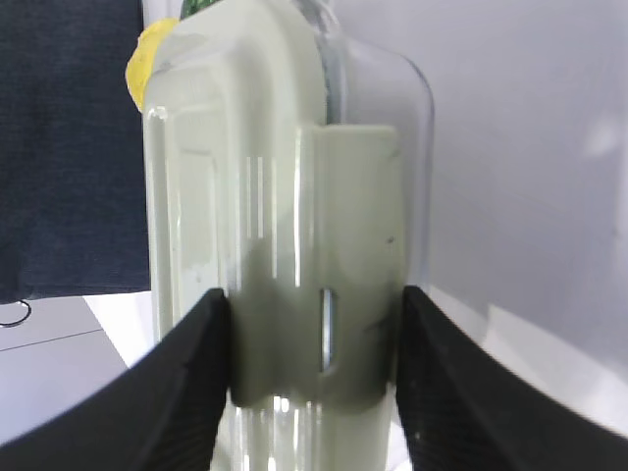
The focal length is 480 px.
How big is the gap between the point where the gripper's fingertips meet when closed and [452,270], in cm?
5.1

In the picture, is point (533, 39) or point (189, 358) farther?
point (533, 39)

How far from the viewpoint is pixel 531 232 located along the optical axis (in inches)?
4.90

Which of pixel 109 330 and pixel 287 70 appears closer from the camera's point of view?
pixel 287 70

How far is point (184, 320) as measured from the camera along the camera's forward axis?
0.10 m

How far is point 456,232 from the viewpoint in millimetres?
144

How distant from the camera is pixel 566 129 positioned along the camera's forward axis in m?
0.12

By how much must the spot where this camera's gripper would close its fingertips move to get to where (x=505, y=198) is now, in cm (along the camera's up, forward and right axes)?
(3.1, 0.9, 5.2)

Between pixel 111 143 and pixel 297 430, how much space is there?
0.938ft

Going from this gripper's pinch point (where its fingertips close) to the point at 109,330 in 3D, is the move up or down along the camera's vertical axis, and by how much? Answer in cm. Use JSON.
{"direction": "down", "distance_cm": 11.2}

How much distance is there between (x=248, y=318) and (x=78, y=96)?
0.28 meters

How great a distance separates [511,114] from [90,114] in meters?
0.29

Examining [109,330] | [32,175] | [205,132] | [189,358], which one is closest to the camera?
[189,358]

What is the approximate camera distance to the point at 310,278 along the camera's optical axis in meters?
0.10

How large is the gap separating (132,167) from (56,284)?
9.7 centimetres

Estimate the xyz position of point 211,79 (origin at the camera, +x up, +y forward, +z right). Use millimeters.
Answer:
(32, 111, -24)

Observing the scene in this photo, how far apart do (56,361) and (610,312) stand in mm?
1313

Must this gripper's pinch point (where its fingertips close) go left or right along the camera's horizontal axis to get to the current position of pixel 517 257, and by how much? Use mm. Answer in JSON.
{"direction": "right", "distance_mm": 55}

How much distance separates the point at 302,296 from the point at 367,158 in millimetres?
30

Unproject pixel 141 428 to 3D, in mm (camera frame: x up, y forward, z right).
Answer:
(-29, 66, -24)

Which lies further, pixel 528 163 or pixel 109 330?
pixel 109 330

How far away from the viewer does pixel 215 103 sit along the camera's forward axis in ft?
0.36

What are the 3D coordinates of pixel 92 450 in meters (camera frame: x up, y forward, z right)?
(-0.029, 0.060, -0.028)

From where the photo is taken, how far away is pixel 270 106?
0.10 metres

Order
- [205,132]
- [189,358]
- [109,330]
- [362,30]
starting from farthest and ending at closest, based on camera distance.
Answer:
[109,330] → [362,30] → [205,132] → [189,358]

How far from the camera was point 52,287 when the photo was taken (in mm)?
339

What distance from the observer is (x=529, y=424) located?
0.07 m
